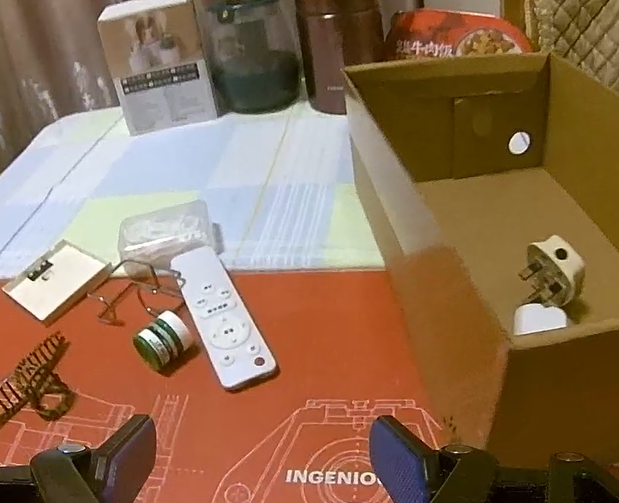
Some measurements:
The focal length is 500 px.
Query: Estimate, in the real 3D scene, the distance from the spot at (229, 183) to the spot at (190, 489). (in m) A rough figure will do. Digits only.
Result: 0.35
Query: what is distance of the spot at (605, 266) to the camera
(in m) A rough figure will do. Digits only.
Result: 0.38
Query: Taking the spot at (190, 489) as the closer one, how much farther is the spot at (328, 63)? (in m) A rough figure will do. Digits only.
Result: 0.37
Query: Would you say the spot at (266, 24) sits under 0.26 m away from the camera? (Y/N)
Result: N
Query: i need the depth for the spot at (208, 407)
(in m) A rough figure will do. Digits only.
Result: 0.32
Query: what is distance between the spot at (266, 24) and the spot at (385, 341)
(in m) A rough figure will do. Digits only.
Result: 0.48
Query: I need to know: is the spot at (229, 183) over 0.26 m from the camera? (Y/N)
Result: Y
